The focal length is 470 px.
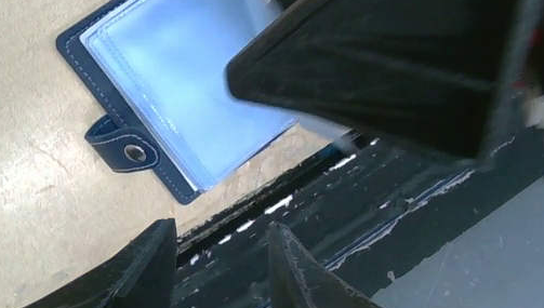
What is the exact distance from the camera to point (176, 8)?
197 millimetres

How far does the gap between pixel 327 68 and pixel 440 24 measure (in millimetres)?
33

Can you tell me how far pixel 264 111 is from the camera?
23.2cm

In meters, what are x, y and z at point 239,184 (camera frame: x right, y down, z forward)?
(-0.018, 0.017, 0.258)

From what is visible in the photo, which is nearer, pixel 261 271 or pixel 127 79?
pixel 127 79

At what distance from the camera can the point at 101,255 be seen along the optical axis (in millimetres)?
238

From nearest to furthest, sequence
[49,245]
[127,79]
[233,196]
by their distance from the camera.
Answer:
[127,79] < [49,245] < [233,196]

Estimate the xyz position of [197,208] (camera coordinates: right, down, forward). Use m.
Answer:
(-0.041, 0.030, 0.252)

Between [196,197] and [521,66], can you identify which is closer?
[521,66]

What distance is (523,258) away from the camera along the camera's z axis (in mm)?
391

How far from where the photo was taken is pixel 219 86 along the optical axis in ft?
0.71

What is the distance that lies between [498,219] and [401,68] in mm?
278

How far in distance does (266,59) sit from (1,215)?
15.3 cm

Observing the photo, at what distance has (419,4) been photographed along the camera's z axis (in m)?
0.11

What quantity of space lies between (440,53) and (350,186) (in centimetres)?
17.7

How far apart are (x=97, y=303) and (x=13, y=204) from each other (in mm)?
158

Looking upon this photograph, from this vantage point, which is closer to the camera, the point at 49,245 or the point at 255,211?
the point at 49,245

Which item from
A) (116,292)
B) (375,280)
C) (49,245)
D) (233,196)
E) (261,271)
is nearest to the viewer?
(116,292)

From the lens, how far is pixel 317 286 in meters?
0.09

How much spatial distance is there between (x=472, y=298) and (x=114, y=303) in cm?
36.7

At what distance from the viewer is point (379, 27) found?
0.12 metres

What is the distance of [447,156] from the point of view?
125mm

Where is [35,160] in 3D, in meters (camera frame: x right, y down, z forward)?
(-0.108, 0.003, 0.206)
